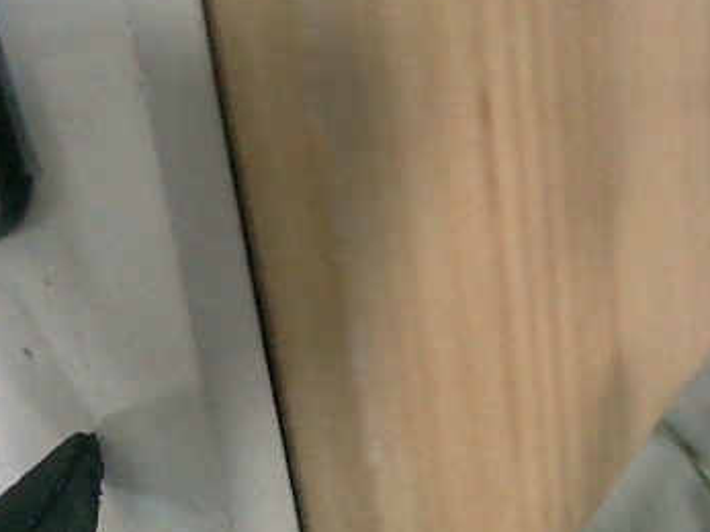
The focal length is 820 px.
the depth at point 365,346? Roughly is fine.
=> approximately 0.08 meters
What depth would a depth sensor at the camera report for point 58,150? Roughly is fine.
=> approximately 0.08 meters
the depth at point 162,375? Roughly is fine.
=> approximately 0.08 meters
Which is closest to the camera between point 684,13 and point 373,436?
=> point 373,436
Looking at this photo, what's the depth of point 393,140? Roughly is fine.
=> approximately 0.08 meters
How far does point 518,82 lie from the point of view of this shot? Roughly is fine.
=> approximately 0.10 meters
